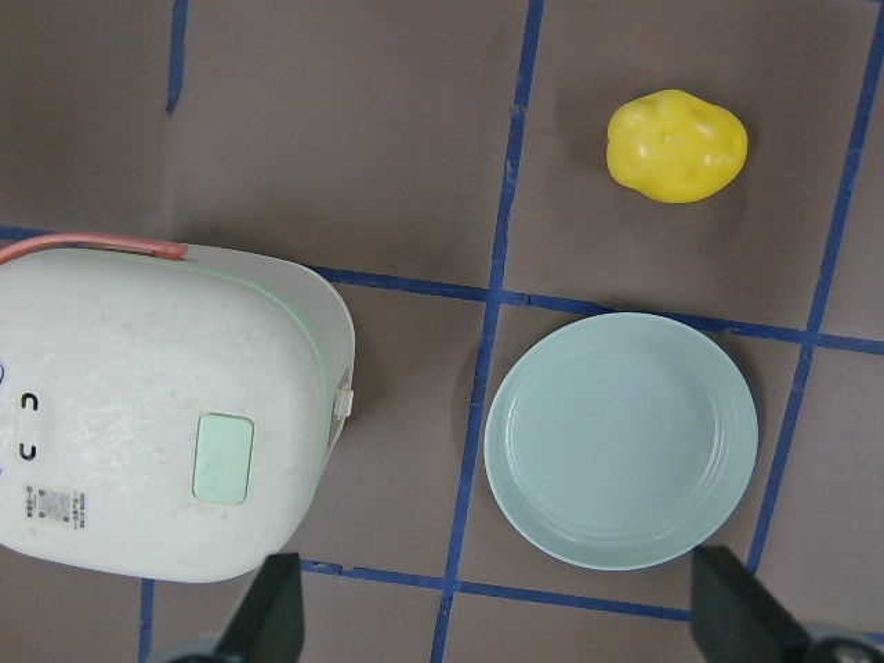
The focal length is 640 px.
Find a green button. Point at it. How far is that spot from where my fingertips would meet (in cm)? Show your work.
Where the fingertips would meet: pixel (493, 567), depth ≈ 16.0 cm
Green button: pixel (223, 435), depth ≈ 30.7 cm
Forward = object depth - fingertip depth = 30.7 - 16.0 = 14.7 cm
Right of the fingertips ≈ -12.0 cm
Down from the fingertips ≈ -0.8 cm
Total distance = √(forward² + right² + down²) = √(14.7² + (-12.0)² + (-0.8)²) = 19.0 cm
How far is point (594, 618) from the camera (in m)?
0.527
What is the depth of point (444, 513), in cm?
51.2
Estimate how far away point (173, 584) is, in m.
0.530
